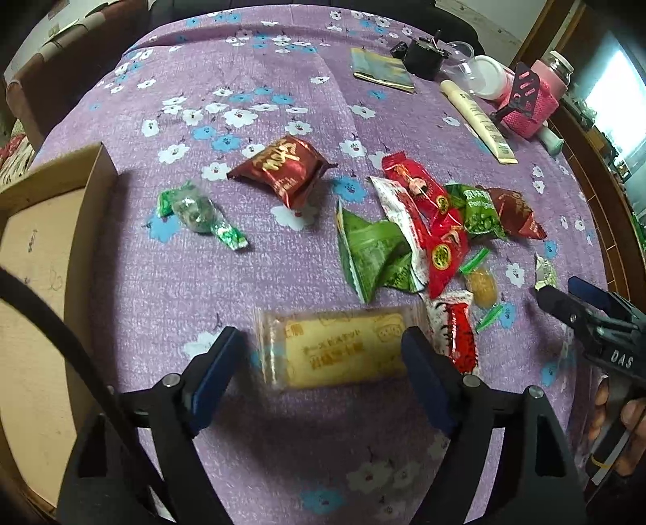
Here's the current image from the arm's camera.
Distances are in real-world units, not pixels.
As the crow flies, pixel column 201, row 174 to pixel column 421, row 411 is 20.5 cm.
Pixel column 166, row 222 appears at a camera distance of 13.3 cm.
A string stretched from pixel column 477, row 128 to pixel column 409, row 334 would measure 27.9 cm.
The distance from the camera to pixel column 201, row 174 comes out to 14.9 cm.
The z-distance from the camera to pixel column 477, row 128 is 22.5 cm.
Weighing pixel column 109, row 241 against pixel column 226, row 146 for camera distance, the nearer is pixel column 109, row 241.
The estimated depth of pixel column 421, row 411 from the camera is 11.7 cm.
